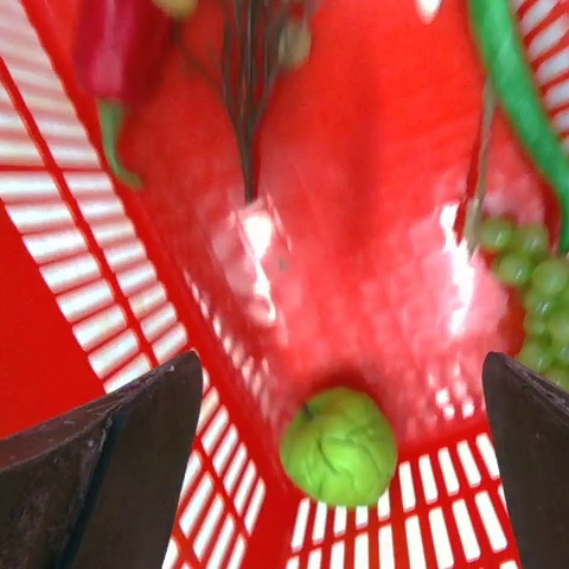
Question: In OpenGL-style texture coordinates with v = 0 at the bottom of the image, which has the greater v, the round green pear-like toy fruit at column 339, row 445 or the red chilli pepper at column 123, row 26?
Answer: the red chilli pepper

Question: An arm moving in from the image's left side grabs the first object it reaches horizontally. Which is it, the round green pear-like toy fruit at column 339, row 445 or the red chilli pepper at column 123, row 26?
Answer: the red chilli pepper

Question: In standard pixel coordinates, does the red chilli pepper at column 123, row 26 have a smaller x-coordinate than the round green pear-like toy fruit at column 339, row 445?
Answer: yes

